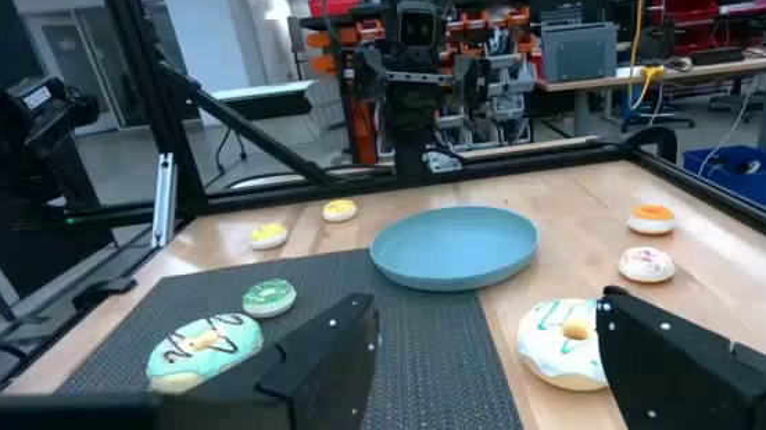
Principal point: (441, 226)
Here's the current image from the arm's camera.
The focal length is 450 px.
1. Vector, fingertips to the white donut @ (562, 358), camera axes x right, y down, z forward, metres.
(0.066, 0.066, 0.184)
